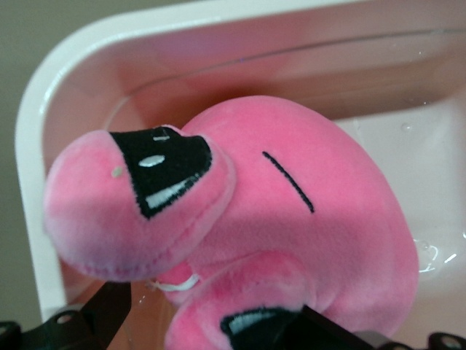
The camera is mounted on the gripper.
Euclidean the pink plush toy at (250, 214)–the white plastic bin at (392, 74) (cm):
19
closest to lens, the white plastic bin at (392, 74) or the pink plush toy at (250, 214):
pink plush toy
